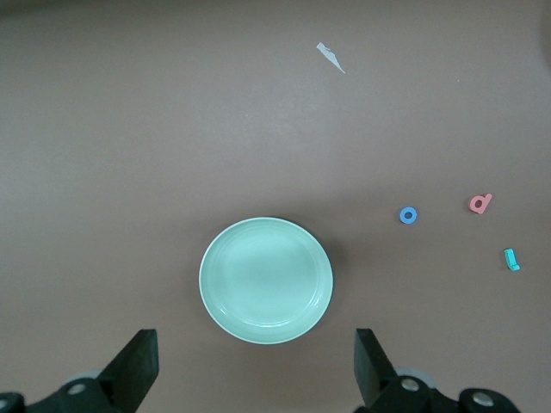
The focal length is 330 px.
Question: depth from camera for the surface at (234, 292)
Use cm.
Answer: 51.7 cm.

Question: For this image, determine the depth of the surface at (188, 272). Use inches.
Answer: 20.5 in.

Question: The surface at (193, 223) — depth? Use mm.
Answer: 508 mm.

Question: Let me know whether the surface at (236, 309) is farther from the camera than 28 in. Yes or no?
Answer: No.

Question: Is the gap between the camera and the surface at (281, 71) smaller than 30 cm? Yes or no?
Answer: No.

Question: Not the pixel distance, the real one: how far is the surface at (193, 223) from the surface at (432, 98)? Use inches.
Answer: 15.5 in.

